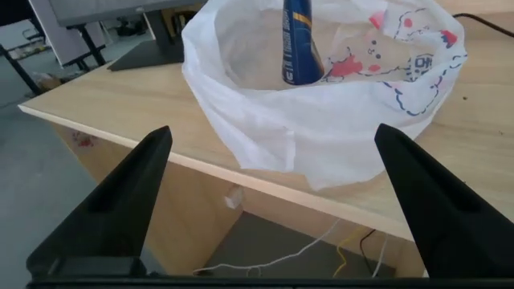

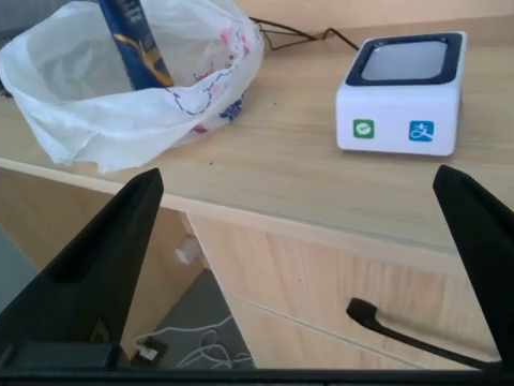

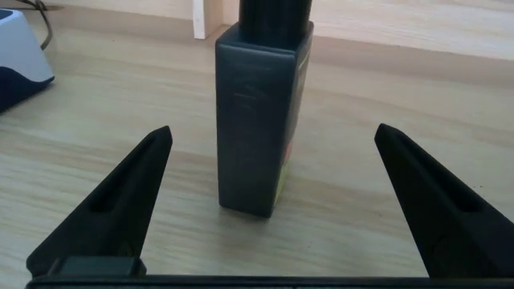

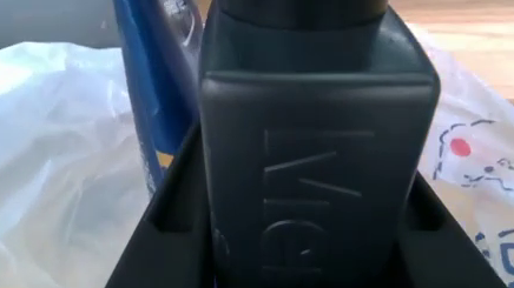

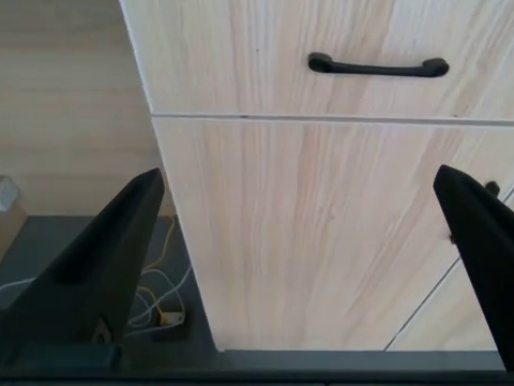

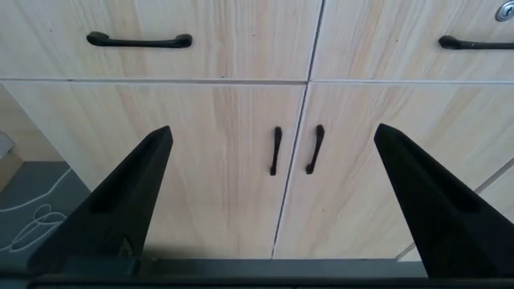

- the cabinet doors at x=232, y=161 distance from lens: 54.9 cm
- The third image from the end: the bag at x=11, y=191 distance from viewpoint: 18.3 cm
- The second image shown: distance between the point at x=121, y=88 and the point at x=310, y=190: 38.1 cm
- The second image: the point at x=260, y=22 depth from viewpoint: 68.4 cm
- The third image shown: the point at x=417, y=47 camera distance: 40.8 cm
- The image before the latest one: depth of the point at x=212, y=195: 49.5 cm
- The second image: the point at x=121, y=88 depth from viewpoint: 54.3 cm
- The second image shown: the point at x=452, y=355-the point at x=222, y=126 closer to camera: the point at x=452, y=355
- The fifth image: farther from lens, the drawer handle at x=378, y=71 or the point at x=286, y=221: the point at x=286, y=221
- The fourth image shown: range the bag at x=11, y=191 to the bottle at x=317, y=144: 17.5 cm
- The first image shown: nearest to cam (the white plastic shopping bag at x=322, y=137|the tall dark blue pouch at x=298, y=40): the white plastic shopping bag
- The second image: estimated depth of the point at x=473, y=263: 9.7 cm
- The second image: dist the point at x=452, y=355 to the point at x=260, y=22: 63.4 cm
